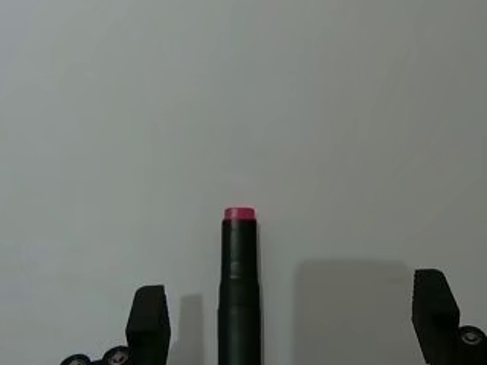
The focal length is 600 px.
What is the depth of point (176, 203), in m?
0.25
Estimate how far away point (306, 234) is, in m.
0.25
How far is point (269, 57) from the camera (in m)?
0.28
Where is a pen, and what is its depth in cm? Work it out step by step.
Position in the image: (237, 310)
Opposite edges: (217, 319), (261, 319)
Size in the image = 261 − 217 = 44 px
Physical size ≈ 1.6 cm
Depth = focal length × physical size / size in the image = 600 × 1.6 / 44 = 21.8 cm
